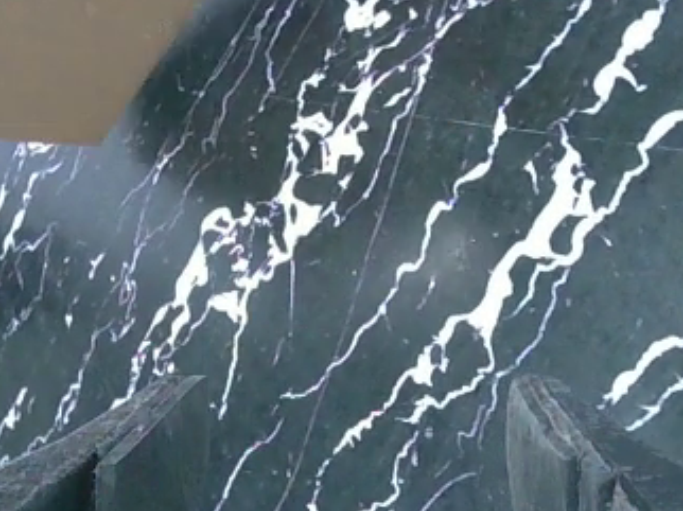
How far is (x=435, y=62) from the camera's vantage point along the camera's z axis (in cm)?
29.9

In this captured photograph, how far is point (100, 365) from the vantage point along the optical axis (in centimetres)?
41.4

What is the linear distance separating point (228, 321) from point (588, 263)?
16.5 cm

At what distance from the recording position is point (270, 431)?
0.321 metres

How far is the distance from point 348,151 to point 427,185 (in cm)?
4.4

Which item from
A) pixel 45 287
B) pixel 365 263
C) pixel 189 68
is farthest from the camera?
pixel 45 287

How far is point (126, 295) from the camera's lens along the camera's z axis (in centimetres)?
40.9

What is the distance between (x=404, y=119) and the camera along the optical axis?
0.304 metres

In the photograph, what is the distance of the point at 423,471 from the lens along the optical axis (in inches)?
10.49

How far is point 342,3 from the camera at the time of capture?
0.340 metres

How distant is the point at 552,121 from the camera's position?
259 millimetres

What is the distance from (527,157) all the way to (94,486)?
194 millimetres

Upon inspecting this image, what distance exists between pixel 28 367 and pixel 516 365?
312 millimetres

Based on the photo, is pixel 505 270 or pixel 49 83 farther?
pixel 49 83

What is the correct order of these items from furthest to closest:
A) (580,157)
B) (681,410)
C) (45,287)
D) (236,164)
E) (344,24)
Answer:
(45,287)
(236,164)
(344,24)
(580,157)
(681,410)

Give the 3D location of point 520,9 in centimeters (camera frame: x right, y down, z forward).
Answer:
(6.0, -8.1, 27.7)

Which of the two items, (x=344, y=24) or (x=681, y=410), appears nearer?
(x=681, y=410)

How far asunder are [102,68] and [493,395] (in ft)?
0.780

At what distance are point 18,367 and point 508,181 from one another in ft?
1.062

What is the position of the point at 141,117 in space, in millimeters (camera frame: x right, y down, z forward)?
(-101, -69, 433)

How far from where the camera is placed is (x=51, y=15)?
1.131ft

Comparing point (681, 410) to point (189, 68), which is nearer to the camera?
point (681, 410)

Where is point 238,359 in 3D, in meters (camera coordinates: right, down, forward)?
(-0.041, 0.043, 0.342)
